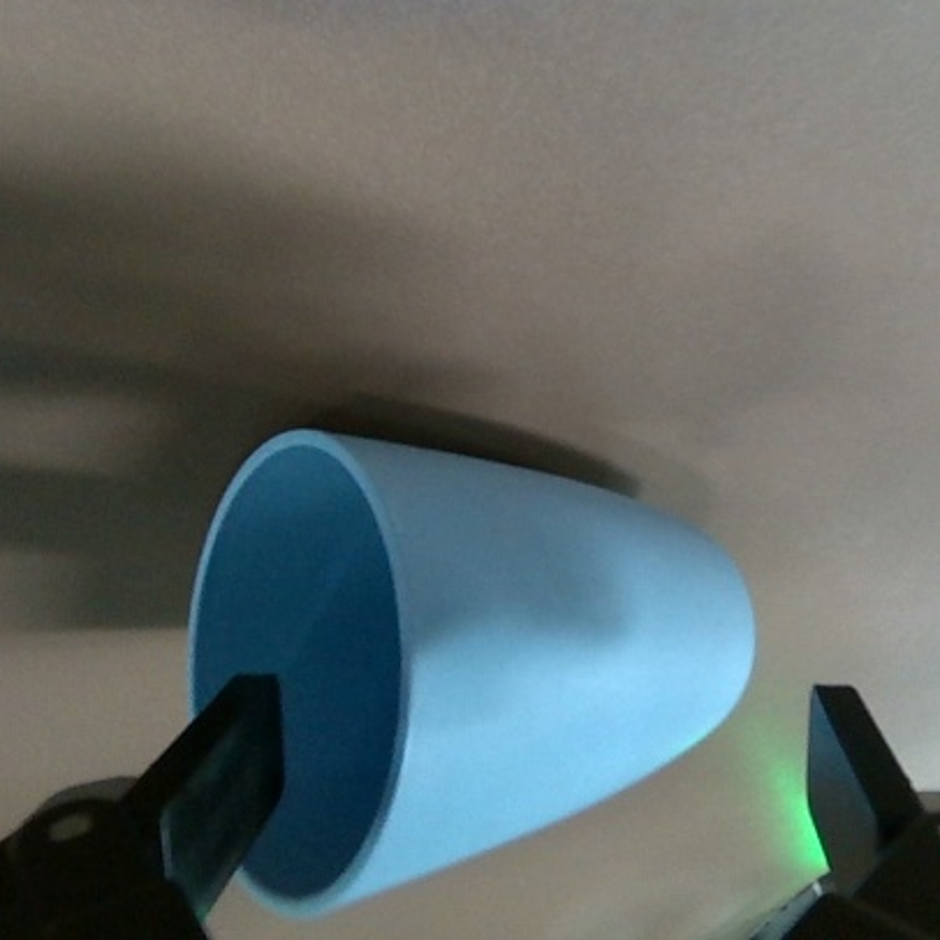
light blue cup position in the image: column 461, row 670
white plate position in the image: not visible
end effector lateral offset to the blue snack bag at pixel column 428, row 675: blue snack bag not visible
